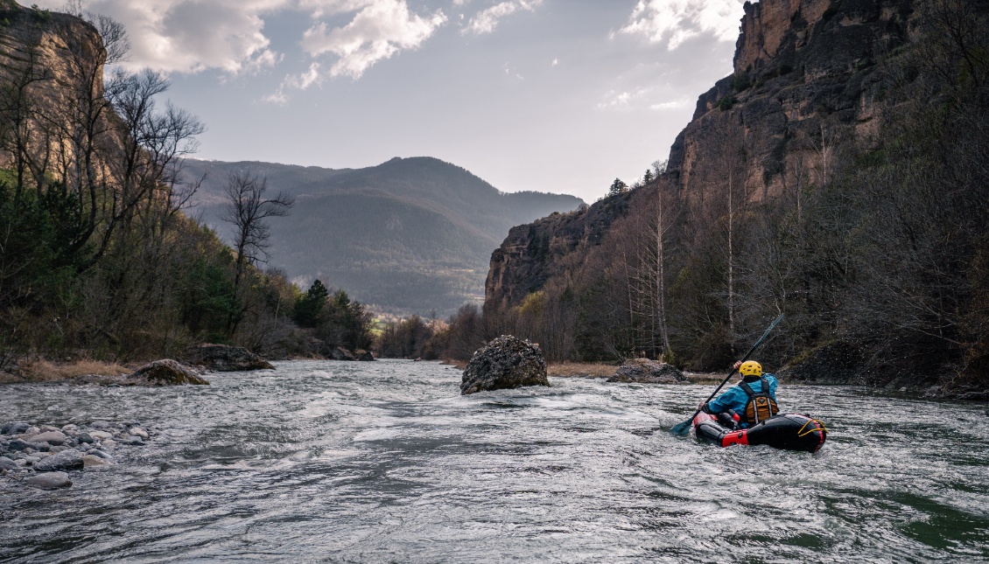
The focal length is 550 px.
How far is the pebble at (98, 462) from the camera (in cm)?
590.2
